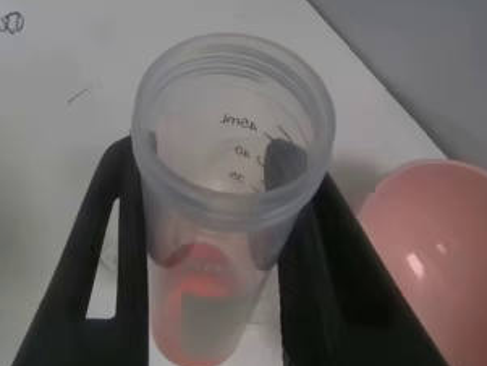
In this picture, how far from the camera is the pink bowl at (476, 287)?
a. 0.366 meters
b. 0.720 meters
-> a. 0.366 meters
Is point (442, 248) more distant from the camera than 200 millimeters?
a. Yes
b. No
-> a. Yes
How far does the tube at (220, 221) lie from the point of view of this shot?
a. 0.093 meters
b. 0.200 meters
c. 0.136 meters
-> a. 0.093 meters
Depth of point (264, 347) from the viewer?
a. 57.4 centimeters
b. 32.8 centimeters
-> b. 32.8 centimeters
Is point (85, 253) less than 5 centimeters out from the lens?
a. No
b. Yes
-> a. No
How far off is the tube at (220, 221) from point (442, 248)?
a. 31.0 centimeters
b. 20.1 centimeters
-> a. 31.0 centimeters
